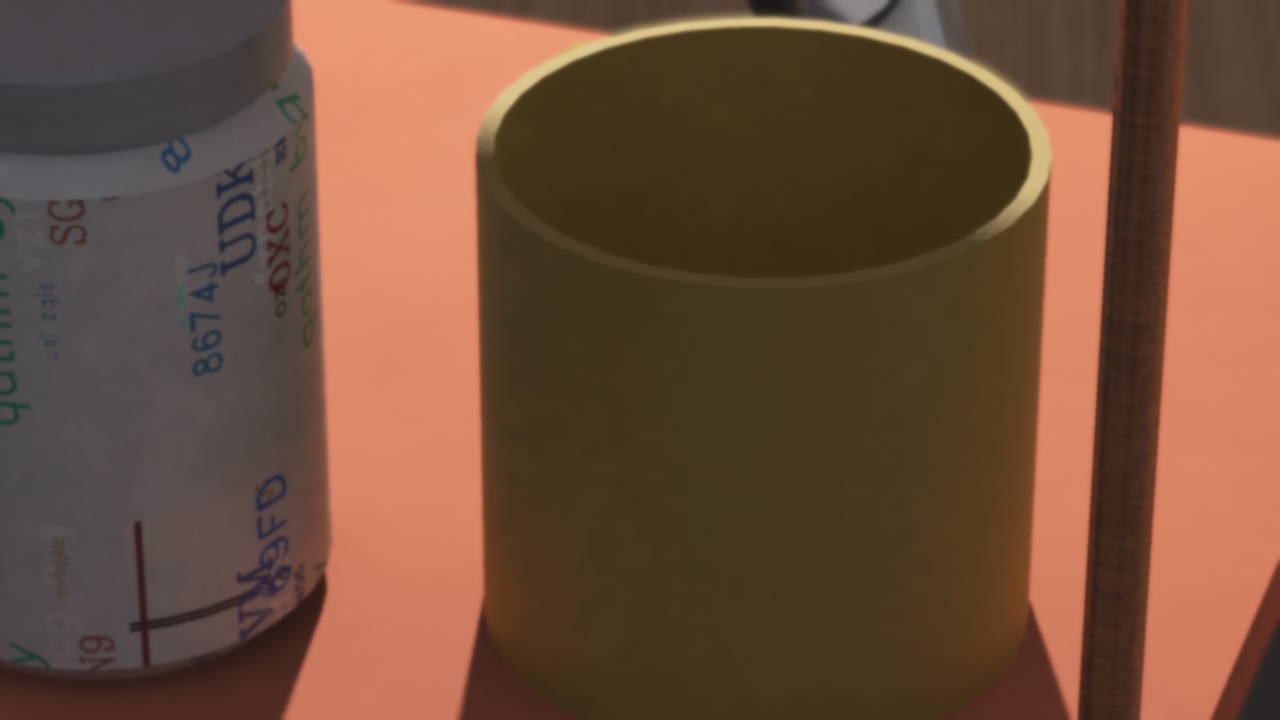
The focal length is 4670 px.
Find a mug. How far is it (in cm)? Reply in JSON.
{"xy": [759, 412], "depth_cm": 71.1}
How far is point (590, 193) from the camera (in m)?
0.78
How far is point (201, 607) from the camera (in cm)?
75.3
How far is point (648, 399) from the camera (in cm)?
71.4
